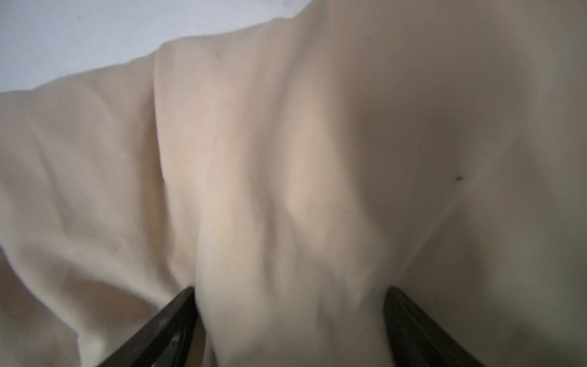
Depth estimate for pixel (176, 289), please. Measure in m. 0.089
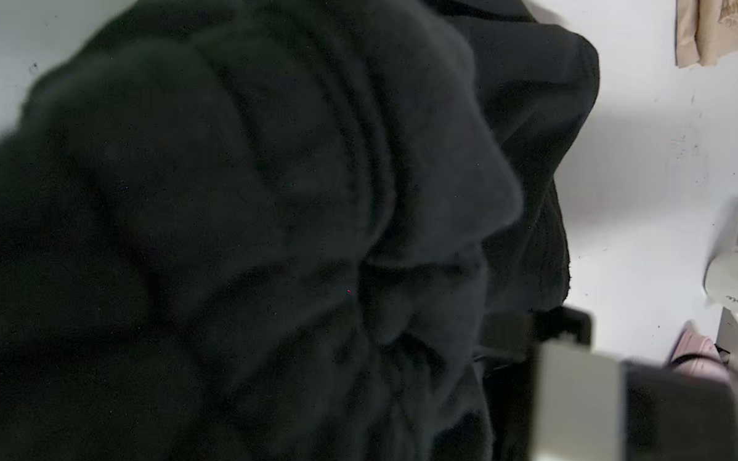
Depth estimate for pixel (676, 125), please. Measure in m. 0.476
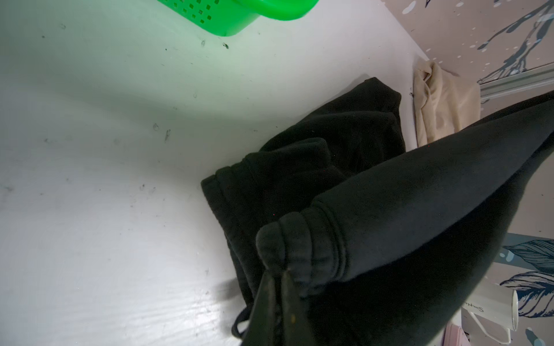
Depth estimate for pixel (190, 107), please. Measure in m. 0.184
